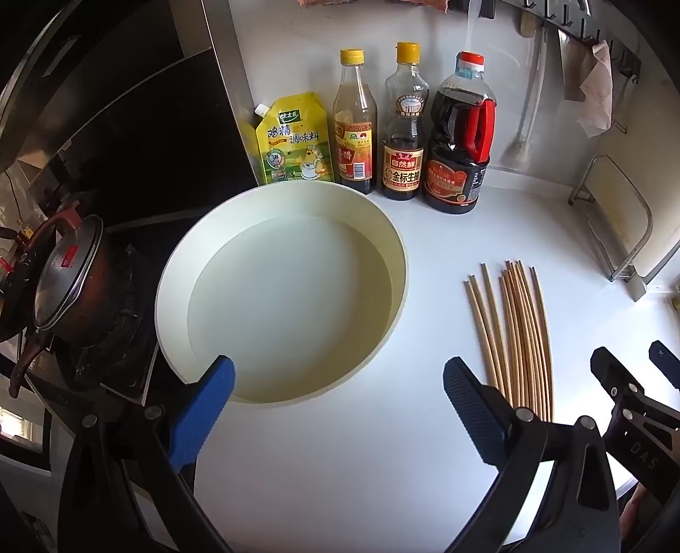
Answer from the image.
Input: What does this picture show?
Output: It shows a kitchen counter with a big round basin, a group of chopsticks, some bottles and a seasoning pouch, with dark gripper jaws in the foreground.
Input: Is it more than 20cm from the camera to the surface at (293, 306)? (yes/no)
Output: Yes
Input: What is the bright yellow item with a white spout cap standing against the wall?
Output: It is a pouch of seasoning.
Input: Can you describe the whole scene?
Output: This is a kitchen with a white countertop holding a large pale basin, a loose row of wooden chopsticks, and three bottles beside a yellow pouch along the back wall. On the left is a stove with a lidded pot on it, and utensils hang from a rack at the upper right. Black gripper parts, one with a blue pad, reach in from the bottom of the view.
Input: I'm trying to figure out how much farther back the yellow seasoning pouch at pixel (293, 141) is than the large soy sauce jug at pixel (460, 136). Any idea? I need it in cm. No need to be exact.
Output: 10cm
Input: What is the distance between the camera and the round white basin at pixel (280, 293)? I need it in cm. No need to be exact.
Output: 31cm
